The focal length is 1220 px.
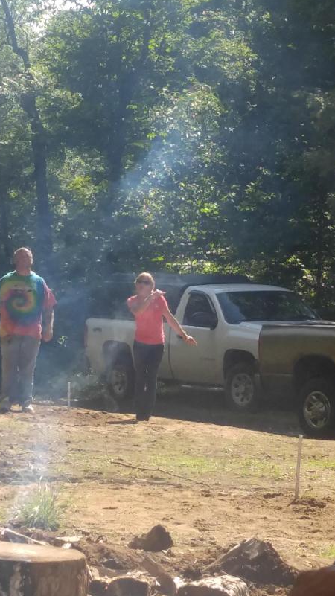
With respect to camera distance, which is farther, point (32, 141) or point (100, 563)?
point (32, 141)

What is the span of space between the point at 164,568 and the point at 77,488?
255cm

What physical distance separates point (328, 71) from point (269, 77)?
4.90ft

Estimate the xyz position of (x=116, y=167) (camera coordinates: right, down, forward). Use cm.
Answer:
(-119, -305, 2824)

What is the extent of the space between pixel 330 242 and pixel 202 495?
1384 cm

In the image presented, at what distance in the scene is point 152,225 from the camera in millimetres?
26362

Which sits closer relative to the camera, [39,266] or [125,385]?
[125,385]

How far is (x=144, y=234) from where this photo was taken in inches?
1045

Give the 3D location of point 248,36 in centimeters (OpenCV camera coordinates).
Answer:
(166, -539, 2501)

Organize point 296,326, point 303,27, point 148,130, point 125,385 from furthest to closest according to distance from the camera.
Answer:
1. point 148,130
2. point 303,27
3. point 125,385
4. point 296,326

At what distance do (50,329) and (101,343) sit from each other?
482 cm

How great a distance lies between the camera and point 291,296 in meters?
16.9

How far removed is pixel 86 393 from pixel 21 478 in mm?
9444

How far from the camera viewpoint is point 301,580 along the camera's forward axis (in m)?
1.43

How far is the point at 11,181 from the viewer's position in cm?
3096

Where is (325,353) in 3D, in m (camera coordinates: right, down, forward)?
(1.74, 0.61, 13.49)

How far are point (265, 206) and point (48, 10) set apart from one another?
44.0ft

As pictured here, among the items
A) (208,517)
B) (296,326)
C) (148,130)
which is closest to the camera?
(208,517)

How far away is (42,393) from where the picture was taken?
20.7 meters

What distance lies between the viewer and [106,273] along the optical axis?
26.7m

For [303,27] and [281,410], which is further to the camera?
[303,27]

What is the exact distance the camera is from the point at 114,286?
760 inches

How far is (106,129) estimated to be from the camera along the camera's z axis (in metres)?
28.5
